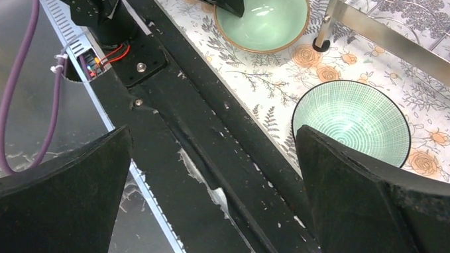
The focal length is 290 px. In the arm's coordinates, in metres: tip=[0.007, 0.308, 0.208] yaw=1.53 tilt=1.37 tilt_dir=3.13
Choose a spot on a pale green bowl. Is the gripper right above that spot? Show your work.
Pale green bowl: at (343, 107)
Going straight down, the gripper lands at: (241, 196)
Offset right in the image: about 0.121 m
Offset up in the image: about 0.089 m
Image right, in the arm's axes = (cos(yaw), sin(yaw)) = (cos(1.53), sin(1.53)) = (0.041, 0.999)
Image up, in the arm's axes = (-sin(yaw), cos(yaw)) = (-0.999, 0.041)
Move = offset right * image right + offset up * image up = 0.121 * (0.041, 0.999) + 0.089 * (-0.999, 0.041) = (-0.084, 0.125) m
New position = tip + move = (0.007, 0.308) + (-0.084, 0.125) = (-0.077, 0.433) m
Length of the move = sqrt((-0.084)^2 + 0.125^2) = 0.151 m
Lined up (within 0.02 m)? 0.151 >= 0.02, so no
